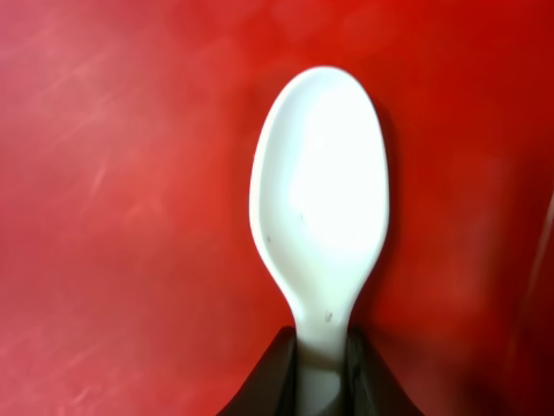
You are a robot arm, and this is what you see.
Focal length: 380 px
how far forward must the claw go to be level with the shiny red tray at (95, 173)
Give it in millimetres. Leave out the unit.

18

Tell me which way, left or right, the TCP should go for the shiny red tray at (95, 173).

left

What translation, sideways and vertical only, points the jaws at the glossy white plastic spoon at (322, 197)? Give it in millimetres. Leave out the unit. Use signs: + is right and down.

(+1, -35)

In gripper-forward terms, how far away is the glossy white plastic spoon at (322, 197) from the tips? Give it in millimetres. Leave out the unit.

12

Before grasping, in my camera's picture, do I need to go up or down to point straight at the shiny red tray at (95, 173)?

up

